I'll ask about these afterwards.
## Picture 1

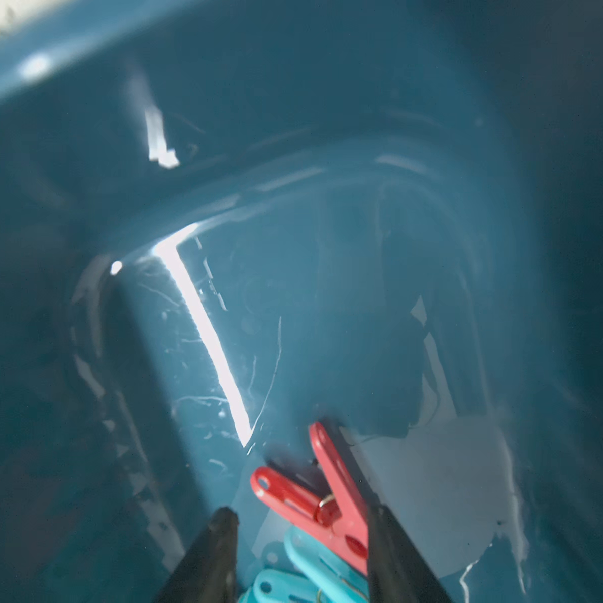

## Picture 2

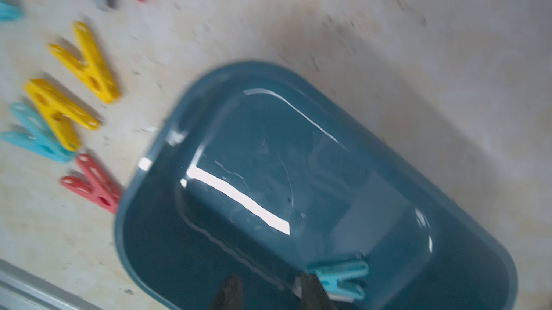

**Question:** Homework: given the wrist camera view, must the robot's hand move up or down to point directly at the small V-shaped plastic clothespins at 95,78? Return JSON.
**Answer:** {"estimate": "up"}

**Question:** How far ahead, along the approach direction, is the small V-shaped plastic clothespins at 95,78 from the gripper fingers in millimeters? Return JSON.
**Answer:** {"estimate_mm": 122}

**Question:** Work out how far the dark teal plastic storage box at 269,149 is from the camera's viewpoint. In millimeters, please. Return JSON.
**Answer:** {"estimate_mm": 203}

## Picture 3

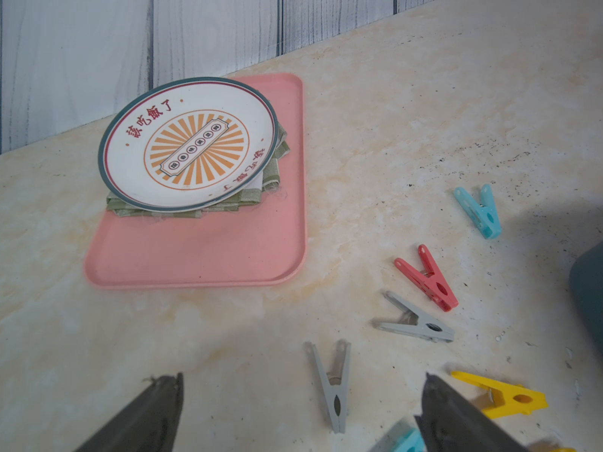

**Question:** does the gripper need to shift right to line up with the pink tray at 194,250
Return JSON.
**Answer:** {"estimate": false}

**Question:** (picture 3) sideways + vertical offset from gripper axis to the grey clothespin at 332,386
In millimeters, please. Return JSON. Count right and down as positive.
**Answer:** {"right_mm": 30, "down_mm": 82}

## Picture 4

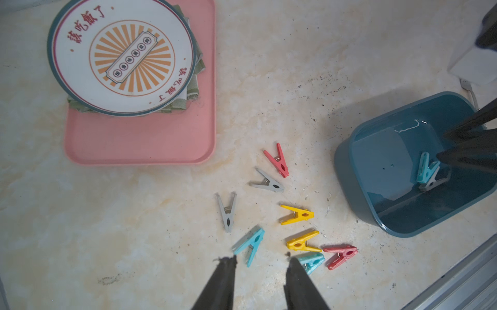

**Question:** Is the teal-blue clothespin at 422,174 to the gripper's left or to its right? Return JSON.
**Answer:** {"estimate": "right"}

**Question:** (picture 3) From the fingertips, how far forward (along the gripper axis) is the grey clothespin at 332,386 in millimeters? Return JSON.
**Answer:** {"estimate_mm": 54}

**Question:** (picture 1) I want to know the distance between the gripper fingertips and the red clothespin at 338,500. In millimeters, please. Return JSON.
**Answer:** {"estimate_mm": 23}

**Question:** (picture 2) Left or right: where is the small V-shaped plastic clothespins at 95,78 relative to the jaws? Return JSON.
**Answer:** {"estimate": "left"}

